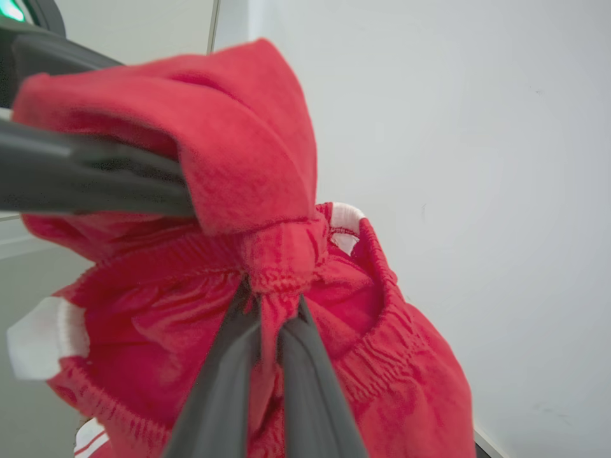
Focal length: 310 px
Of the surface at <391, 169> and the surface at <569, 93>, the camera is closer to the surface at <569, 93>.
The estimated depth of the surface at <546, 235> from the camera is 44.3 centimetres.
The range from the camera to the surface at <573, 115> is 39.7 centimetres.
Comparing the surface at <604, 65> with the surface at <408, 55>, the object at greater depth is the surface at <408, 55>.
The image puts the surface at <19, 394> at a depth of 40.7 centimetres.
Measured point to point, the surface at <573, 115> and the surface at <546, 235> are 15.1 centimetres apart.
